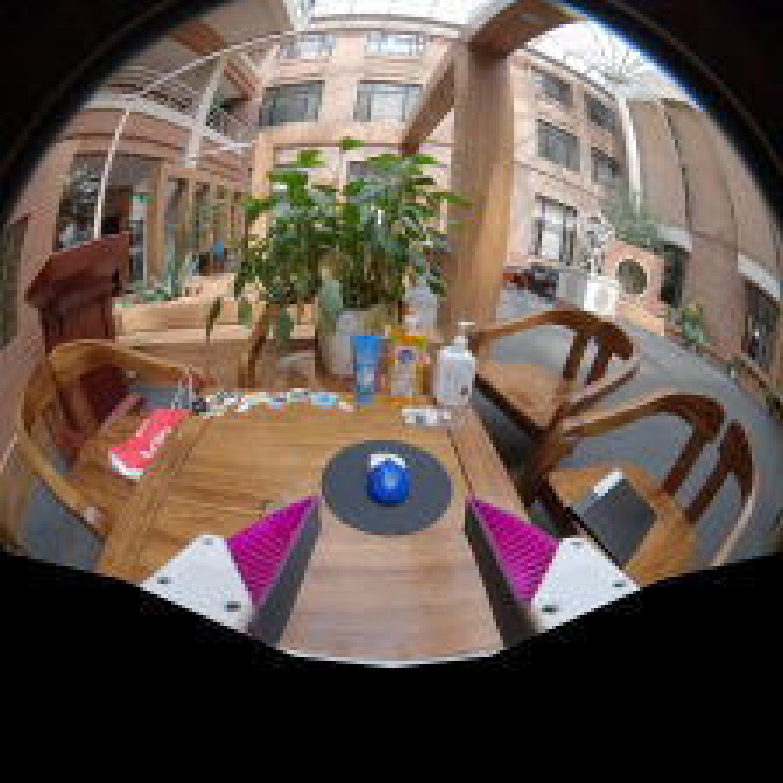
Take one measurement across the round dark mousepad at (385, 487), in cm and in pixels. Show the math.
Real size ≈ 20.5 cm
Opposite edges: (323, 487), (449, 487)
Size in the image = 449 - 323 = 126 px
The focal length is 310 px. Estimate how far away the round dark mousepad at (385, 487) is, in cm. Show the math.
Depth = focal length × real size / size in the image = 310 × 20.5 / 126 = 50.4 cm
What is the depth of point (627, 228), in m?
4.51
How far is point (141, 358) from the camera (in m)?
0.74
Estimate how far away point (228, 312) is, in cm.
202.6
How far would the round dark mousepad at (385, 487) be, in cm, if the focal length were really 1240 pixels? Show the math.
Depth = focal length × real size / size in the image = 1240 × 20.5 / 126 = 201.7 cm
